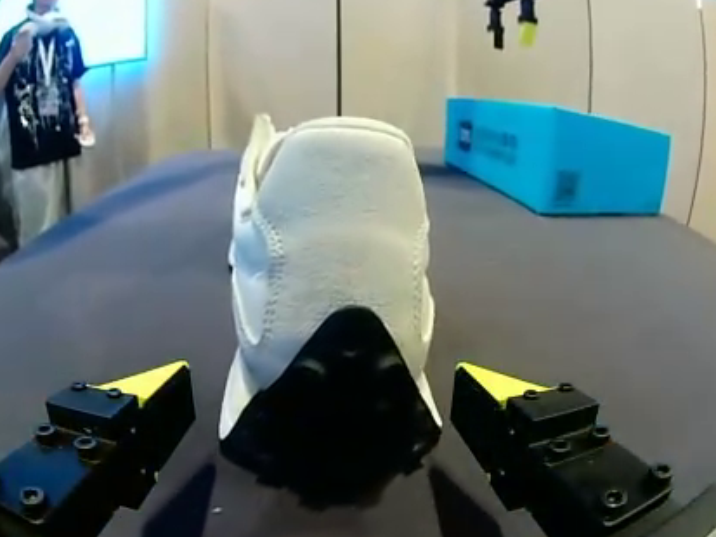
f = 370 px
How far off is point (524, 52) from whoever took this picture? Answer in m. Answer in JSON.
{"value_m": 1.513}
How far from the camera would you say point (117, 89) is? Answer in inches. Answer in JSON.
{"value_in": 57.8}
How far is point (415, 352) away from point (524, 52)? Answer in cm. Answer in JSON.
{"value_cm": 199.7}
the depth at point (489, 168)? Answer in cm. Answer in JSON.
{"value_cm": 55.5}
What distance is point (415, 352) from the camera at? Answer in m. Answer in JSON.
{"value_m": 0.108}
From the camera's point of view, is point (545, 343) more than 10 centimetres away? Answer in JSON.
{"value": true}
